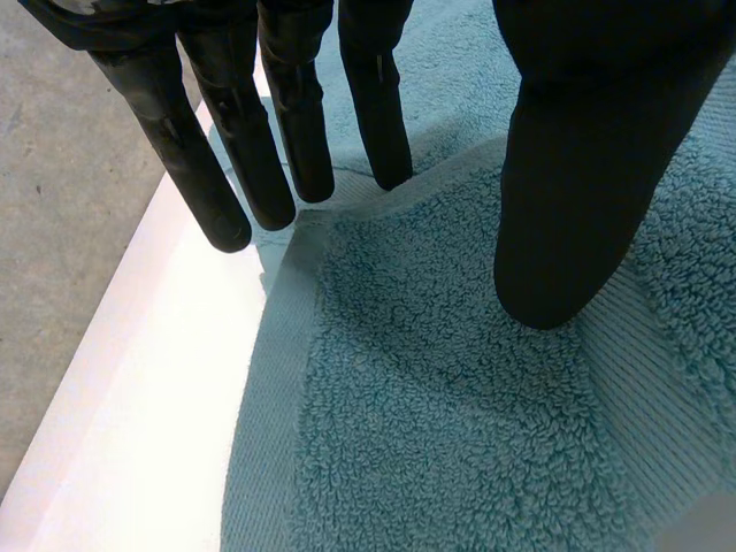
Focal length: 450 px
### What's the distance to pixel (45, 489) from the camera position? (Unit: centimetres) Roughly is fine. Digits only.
39

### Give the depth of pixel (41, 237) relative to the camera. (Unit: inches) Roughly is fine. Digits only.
18

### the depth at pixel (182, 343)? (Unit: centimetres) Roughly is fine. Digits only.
32

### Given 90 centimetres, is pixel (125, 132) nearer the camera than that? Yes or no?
yes

